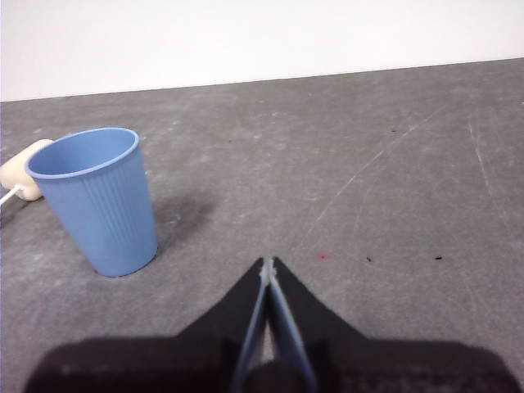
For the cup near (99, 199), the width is 6.9 centimeters.
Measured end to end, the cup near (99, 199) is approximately 11.9 centimeters.
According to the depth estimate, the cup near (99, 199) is 25.3 centimeters from the camera.
